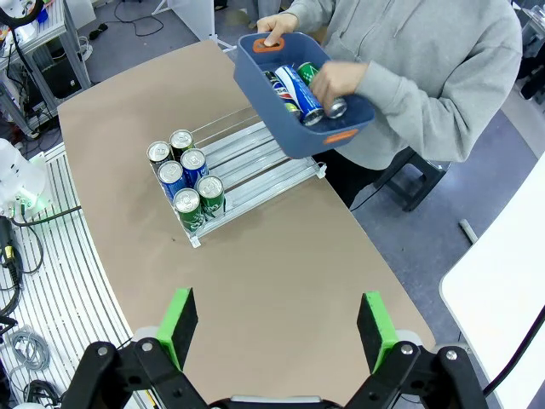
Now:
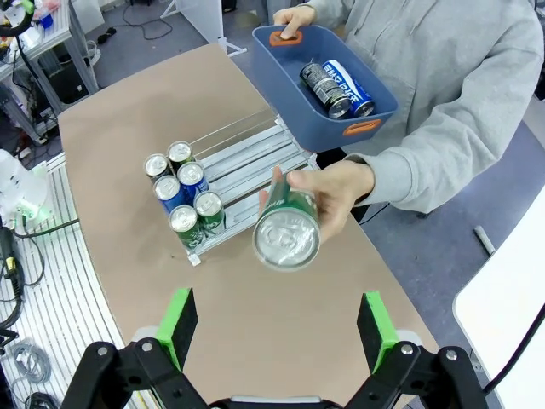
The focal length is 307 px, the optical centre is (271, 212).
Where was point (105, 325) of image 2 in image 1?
[105, 311]
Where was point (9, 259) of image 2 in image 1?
[8, 248]
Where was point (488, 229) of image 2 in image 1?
[473, 223]
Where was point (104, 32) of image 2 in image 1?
[96, 28]
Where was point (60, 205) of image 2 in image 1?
[59, 194]
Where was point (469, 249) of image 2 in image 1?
[455, 241]
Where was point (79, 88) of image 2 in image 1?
[72, 83]
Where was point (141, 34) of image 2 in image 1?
[133, 30]
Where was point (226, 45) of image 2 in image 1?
[218, 42]
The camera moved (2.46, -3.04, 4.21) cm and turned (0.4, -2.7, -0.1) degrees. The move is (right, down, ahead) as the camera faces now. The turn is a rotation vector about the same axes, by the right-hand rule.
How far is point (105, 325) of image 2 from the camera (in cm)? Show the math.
In image 1: (105, 311)
Lens distortion: too large to triangulate
Depth ≈ 70.3 cm
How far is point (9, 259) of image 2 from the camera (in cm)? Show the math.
In image 1: (8, 248)
Lens distortion: too large to triangulate
Depth ≈ 69.6 cm
